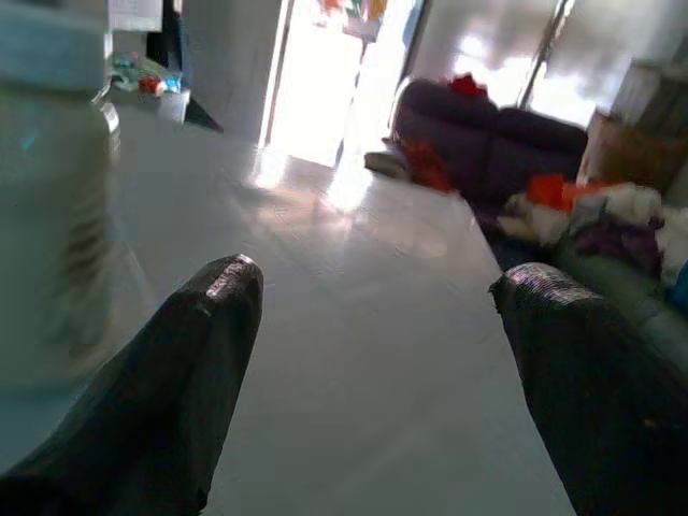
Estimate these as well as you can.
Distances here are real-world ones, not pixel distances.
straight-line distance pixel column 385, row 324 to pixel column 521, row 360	20.8 centimetres
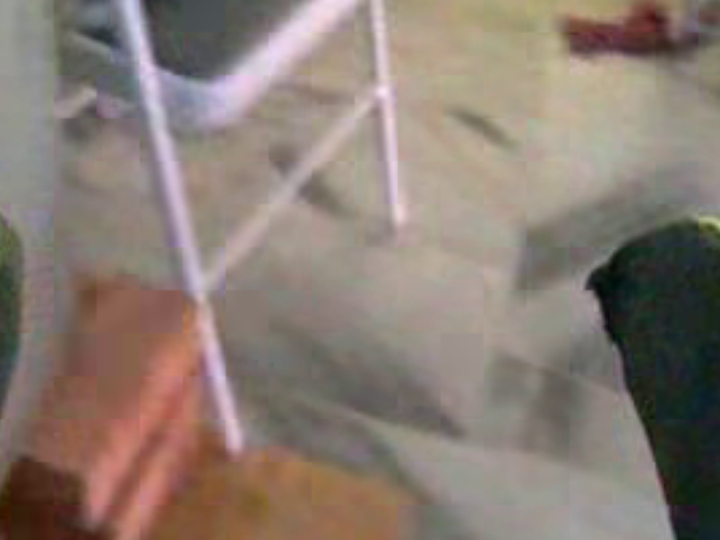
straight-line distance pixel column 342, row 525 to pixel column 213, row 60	44.1 centimetres
